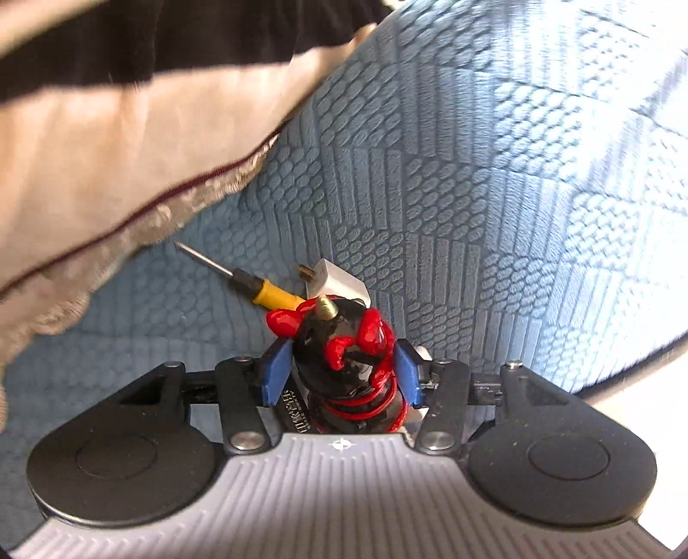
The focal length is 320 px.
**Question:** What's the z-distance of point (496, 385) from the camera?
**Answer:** 0.086 m

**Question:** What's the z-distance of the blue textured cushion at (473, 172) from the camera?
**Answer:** 0.203 m

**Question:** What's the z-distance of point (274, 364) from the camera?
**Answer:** 0.108 m

